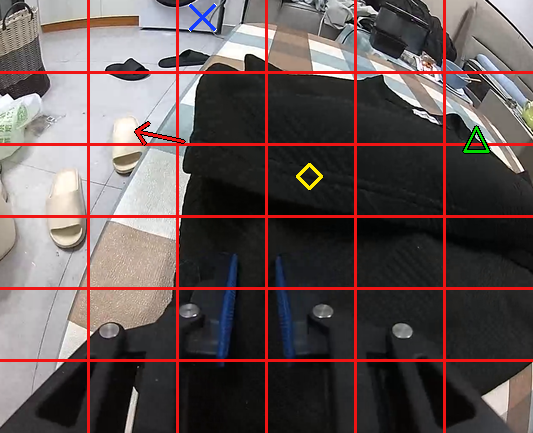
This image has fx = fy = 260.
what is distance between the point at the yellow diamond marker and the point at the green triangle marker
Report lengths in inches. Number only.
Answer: 15.5
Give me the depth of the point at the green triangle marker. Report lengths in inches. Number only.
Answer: 12.7
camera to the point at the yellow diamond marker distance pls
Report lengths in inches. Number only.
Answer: 5.4
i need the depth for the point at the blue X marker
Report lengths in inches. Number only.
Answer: 58.4
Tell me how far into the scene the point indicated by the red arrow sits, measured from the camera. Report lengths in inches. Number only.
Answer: 32.4
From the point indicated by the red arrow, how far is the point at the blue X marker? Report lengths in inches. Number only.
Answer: 52.1
